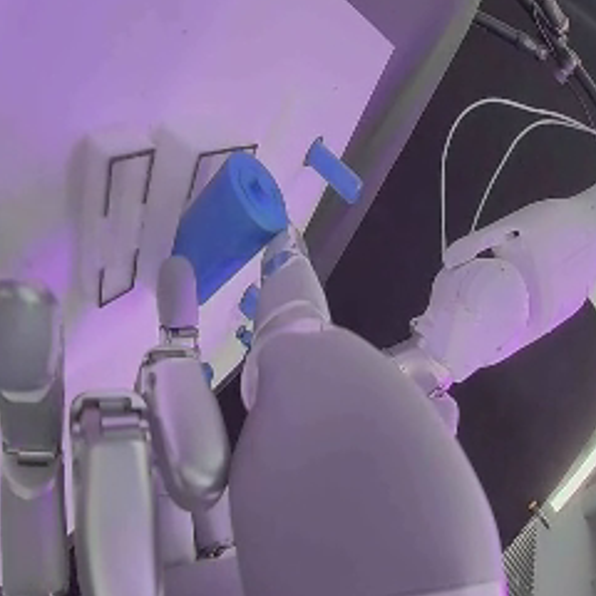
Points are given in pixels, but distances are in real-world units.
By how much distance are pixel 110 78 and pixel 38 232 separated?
4.6 centimetres

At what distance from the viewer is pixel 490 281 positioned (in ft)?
0.94

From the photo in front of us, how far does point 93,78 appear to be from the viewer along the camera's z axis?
80 mm

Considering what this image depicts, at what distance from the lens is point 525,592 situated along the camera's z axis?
4.308 feet

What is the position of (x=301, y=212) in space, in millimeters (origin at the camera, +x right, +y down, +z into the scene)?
(4, -65, 321)

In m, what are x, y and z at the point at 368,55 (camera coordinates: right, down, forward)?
(0.059, -0.153, 0.244)

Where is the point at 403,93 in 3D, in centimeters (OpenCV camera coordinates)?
(14.4, -22.0, 41.9)

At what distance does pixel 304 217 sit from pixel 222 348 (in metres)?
0.14

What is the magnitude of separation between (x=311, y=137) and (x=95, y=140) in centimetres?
17.7

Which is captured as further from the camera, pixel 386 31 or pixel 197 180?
pixel 386 31

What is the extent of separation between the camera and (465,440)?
3.240 feet

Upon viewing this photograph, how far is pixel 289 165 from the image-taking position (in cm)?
23.5

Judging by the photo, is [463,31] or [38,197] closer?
[38,197]

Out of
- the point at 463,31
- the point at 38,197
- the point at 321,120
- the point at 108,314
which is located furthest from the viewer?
the point at 463,31

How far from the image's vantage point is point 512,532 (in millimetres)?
937

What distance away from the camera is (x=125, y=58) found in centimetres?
8.6

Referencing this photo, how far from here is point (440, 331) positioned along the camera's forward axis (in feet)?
1.04

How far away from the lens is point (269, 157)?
20.1 centimetres

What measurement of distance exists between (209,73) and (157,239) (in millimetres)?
58

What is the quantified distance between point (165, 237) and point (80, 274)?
3.7cm

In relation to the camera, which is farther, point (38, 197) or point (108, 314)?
point (108, 314)

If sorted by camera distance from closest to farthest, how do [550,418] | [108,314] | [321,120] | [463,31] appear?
[108,314] → [321,120] → [463,31] → [550,418]

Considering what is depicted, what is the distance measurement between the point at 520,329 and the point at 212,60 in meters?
0.30
